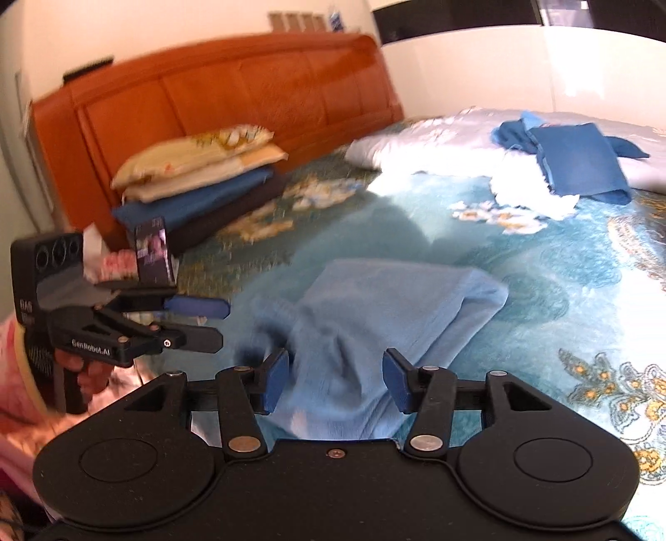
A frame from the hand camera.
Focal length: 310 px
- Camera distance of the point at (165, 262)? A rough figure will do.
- I'd say 53 centimeters.
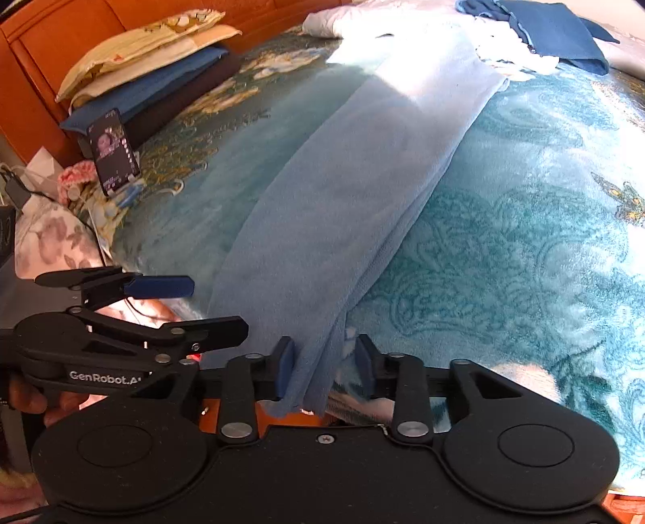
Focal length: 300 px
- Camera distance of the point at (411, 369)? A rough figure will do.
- I'd say 8 centimeters.
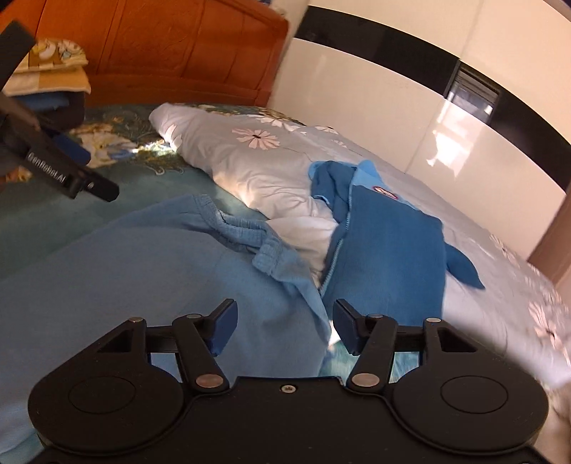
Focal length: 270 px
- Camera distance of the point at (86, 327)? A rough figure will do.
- I'd say 19 centimeters.
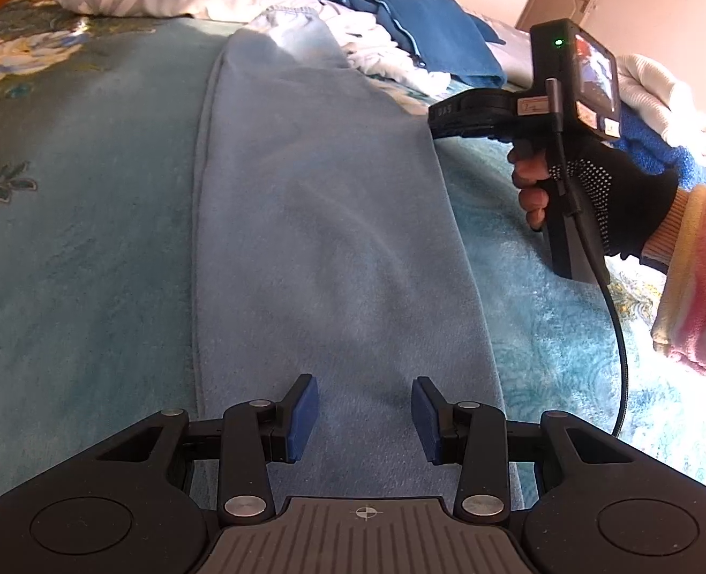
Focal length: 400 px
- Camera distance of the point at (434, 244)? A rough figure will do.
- I'd say 23 centimeters.
